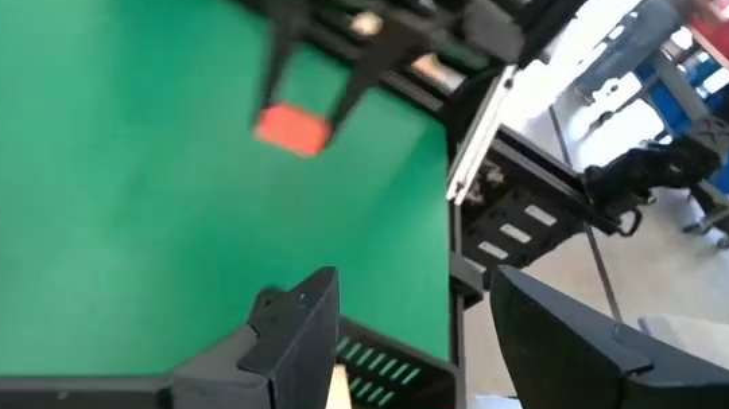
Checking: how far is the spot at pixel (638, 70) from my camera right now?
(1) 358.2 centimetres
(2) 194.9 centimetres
1
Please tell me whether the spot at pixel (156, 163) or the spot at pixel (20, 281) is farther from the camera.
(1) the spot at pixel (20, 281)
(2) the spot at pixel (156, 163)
2
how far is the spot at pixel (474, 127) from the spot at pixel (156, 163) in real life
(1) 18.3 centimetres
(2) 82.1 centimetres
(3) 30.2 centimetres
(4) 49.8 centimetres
3
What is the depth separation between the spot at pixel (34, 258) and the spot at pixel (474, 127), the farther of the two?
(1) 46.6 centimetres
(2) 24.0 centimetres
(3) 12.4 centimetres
2
